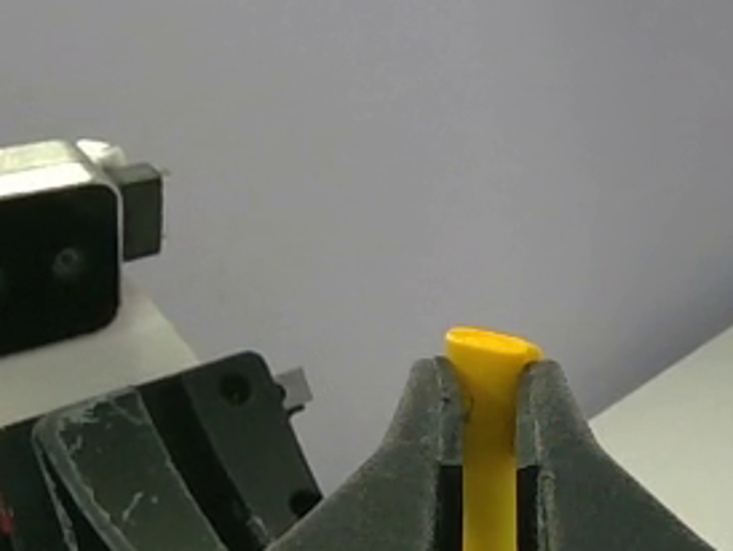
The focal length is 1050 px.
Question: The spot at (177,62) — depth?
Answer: Measured from the camera, the spot at (177,62) is 72.9 centimetres away.

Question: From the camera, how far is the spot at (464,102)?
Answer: The distance from the camera to the spot at (464,102) is 75.7 centimetres.

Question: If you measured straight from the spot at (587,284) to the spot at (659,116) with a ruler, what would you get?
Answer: The distance of the spot at (587,284) from the spot at (659,116) is about 14.0 centimetres.

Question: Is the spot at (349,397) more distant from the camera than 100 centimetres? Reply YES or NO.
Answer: NO.

